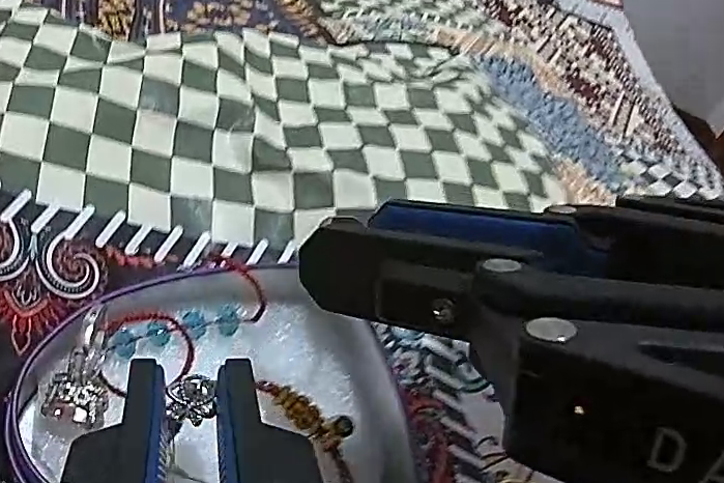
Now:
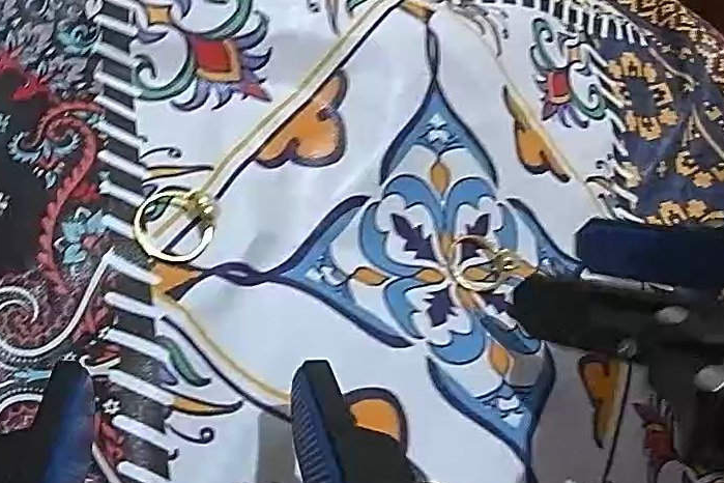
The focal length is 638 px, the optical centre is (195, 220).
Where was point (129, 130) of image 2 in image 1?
[463, 423]
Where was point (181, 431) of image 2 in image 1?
out of view
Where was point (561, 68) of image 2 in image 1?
hidden
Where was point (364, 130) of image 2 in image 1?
hidden
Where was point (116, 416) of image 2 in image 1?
out of view
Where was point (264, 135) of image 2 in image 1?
hidden
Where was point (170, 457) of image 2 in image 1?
out of view
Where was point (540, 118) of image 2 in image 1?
hidden
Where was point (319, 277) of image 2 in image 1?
out of view
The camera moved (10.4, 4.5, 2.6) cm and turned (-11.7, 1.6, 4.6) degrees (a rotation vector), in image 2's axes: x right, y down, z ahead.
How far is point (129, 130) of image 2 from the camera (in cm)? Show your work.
In image 1: (463, 423)
Lens distortion: too large to triangulate
Depth by eye ~ 17.4 cm
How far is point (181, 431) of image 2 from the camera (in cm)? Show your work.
In image 1: out of view, so can't triangulate
Depth by eye ~ 13.3 cm
